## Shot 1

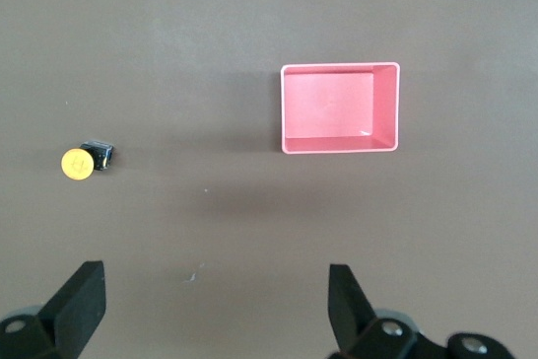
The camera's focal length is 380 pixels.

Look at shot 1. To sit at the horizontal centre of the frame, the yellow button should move right.
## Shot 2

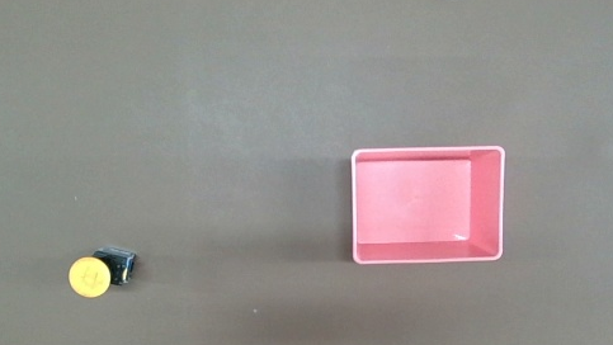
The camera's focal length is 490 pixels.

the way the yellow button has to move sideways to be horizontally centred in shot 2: right.
